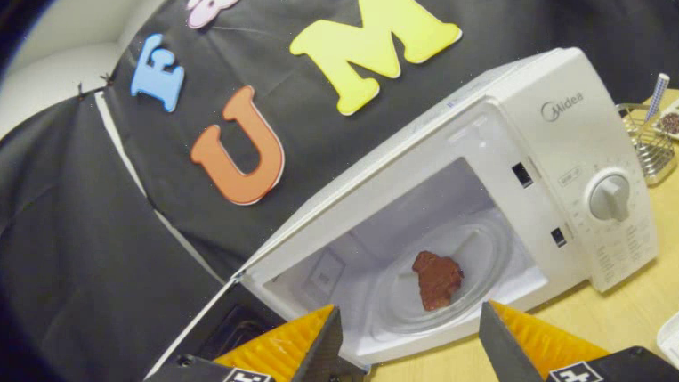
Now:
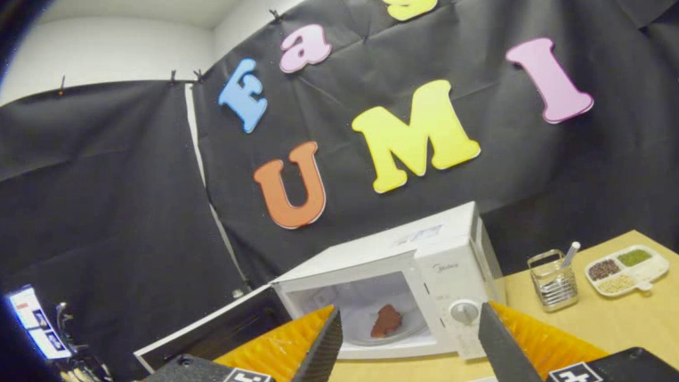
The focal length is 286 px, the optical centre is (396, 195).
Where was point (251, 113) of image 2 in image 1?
[169, 88]
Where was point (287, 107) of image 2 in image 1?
[207, 62]
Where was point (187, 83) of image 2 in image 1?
[96, 92]
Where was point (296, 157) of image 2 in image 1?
[232, 111]
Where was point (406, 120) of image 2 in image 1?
[357, 23]
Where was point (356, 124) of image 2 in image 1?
[295, 47]
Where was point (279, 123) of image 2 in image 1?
[203, 83]
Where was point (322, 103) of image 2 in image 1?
[247, 41]
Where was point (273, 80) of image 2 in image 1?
[185, 43]
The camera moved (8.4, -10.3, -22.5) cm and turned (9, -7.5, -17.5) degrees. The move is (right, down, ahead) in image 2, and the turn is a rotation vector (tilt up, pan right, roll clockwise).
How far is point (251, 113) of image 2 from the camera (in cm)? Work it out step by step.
Match in image 1: (169, 88)
Lens distortion: too large to triangulate
Estimated depth ≈ 100.6 cm
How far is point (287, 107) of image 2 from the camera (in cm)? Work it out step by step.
Match in image 1: (207, 62)
Lens distortion: too large to triangulate
Estimated depth ≈ 97.8 cm
